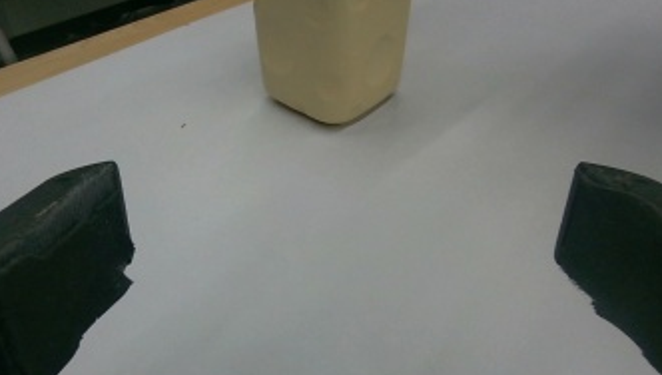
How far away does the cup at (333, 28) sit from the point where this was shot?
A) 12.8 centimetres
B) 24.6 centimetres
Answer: B)
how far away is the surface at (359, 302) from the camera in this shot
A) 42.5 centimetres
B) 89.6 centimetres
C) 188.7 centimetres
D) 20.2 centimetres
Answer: D)
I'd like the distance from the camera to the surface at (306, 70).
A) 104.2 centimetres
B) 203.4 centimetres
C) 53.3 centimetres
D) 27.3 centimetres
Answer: D)
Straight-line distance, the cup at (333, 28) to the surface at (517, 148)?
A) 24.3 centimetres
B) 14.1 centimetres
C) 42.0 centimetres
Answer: B)
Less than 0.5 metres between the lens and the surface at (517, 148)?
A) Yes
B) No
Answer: A)
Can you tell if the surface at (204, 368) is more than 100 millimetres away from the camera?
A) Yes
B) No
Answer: A)
